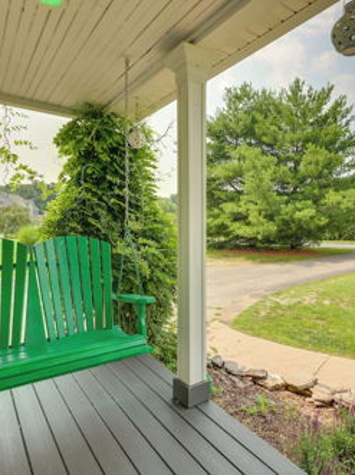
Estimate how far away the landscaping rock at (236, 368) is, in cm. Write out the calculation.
Edge pixels: (223, 363), (244, 372)
True size ≈ 20.9 cm
Size in the image = √((244 − 223)² + (372 − 363)²) = 23 px
Focal length ≈ 290 px
Depth = focal length × true size / size in the image = 290 × 20.9 / 23 = 263.5 cm
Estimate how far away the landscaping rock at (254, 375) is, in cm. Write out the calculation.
Edge pixels: (241, 375), (267, 377)
True size ≈ 23.2 cm
Size in the image = √((267 − 241)² + (377 − 375)²) = 26 px
Depth = focal length × true size / size in the image = 290 × 23.2 / 26 = 258.8 cm
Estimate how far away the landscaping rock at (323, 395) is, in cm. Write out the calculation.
Edge pixels: (310, 395), (333, 395)
True size ≈ 18.4 cm
Size in the image = 333 − 310 = 23 px
Depth = focal length × true size / size in the image = 290 × 18.4 / 23 = 232.0 cm
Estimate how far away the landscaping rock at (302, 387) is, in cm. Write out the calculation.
Edge pixels: (283, 386), (317, 382)
True size ≈ 28.8 cm
Size in the image = √((317 − 283)² + (386 − 382)²) = 34 px
Depth = focal length × true size / size in the image = 290 × 28.8 / 34 = 245.6 cm
